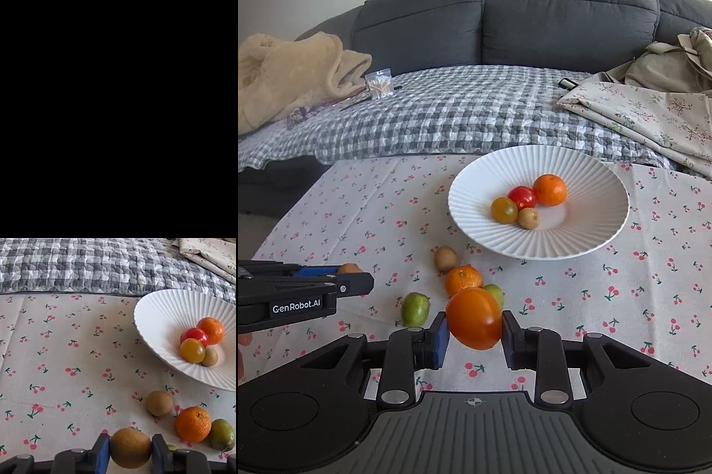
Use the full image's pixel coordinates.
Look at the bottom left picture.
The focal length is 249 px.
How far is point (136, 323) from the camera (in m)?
0.30
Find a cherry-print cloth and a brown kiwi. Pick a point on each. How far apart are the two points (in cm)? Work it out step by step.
Cherry-print cloth: at (1, 357), depth ~ 28.1 cm
Brown kiwi: at (130, 448), depth ~ 14.3 cm
Gap across the image ~ 17.6 cm
Depth gap = 28.1 - 14.3 = 13.8 cm
Distance = sqrt(gap across the image**2 + depth gap**2) = sqrt(17.6**2 + 13.8**2) = 22.4 cm
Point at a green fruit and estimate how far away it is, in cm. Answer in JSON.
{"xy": [222, 434], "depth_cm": 23.6}
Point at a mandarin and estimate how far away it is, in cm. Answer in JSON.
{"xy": [193, 428], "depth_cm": 23.4}
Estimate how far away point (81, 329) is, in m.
0.34
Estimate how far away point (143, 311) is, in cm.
32.9
